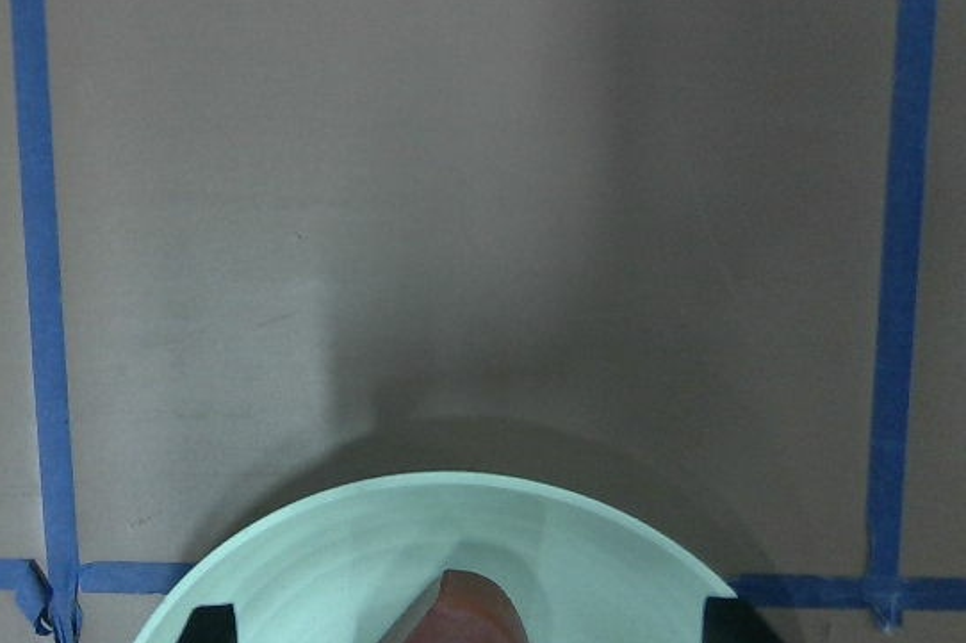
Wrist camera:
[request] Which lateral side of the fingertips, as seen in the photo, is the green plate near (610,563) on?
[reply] Right
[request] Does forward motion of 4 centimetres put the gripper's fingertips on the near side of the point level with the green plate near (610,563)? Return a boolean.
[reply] True
